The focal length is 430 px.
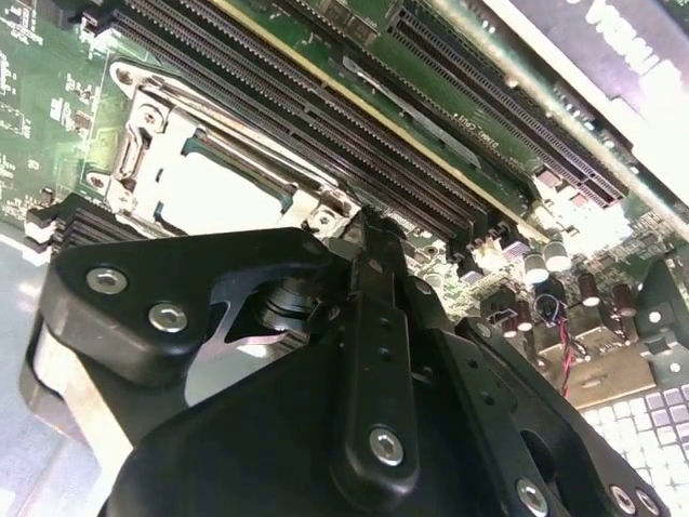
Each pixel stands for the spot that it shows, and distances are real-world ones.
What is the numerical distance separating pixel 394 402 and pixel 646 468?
133 millimetres

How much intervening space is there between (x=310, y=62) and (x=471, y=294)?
0.130 m

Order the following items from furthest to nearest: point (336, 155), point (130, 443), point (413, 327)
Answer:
point (336, 155), point (413, 327), point (130, 443)

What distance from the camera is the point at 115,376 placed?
6.9 centimetres

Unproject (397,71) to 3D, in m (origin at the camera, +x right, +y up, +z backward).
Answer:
(0.015, 0.054, -0.124)

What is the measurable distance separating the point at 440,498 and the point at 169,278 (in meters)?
0.060

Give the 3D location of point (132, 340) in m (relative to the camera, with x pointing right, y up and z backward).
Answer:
(-0.033, -0.013, -0.066)

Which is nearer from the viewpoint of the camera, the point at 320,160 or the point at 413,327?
the point at 413,327

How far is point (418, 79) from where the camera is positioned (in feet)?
0.408

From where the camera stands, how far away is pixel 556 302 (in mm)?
165

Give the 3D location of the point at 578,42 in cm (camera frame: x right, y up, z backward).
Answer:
(2.7, 2.5, -4.9)

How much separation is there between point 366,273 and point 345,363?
0.128 feet

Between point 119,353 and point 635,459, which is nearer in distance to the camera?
point 119,353

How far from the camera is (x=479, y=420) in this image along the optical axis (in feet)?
0.244

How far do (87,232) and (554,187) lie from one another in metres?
0.187

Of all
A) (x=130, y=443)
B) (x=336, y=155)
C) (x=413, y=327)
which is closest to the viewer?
(x=130, y=443)

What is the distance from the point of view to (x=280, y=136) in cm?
14.4

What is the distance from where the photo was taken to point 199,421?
0.062 meters

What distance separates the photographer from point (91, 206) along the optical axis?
18.5 cm

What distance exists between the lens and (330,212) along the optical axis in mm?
161

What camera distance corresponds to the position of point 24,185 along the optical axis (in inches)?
7.26

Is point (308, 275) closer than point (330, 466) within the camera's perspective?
No

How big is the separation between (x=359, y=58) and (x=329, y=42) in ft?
0.037
